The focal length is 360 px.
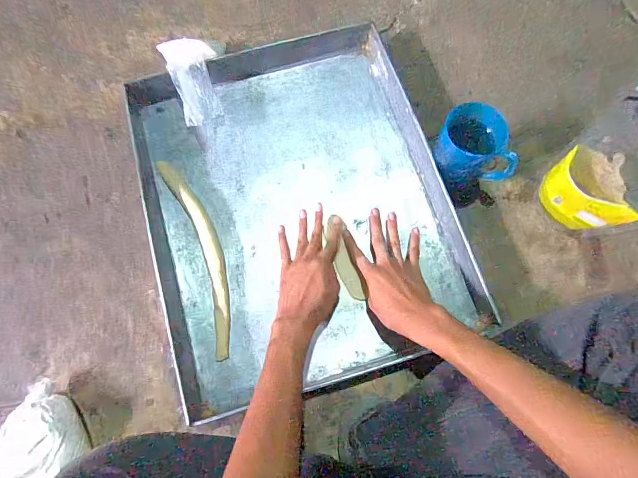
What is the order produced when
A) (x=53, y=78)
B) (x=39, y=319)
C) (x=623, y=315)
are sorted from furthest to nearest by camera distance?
(x=53, y=78) > (x=39, y=319) > (x=623, y=315)

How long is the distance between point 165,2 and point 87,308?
0.54 meters

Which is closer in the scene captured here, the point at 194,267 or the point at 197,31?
the point at 194,267

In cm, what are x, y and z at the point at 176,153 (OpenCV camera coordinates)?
(-22.0, -13.2, 55.4)

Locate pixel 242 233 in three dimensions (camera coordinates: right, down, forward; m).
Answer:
(-0.116, -0.009, 0.541)

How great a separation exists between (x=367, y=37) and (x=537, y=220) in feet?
1.32

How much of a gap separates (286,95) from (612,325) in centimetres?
52.7

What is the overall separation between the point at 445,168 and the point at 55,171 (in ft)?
1.95

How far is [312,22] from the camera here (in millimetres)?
632

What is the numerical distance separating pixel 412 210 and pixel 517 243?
162mm

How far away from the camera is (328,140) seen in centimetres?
57.8

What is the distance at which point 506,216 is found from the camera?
544 millimetres

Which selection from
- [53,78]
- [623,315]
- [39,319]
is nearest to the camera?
[623,315]

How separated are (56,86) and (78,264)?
0.31m

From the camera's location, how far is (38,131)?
0.58 metres

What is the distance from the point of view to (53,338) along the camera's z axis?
505 mm

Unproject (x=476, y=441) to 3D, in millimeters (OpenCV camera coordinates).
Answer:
(163, 211, 372)

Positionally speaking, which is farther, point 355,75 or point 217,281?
point 355,75

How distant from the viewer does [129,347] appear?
19.60 inches

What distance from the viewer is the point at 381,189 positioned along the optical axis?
55.7 cm

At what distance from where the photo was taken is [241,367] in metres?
0.49

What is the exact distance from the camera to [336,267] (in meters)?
0.53

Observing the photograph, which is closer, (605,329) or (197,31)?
(605,329)
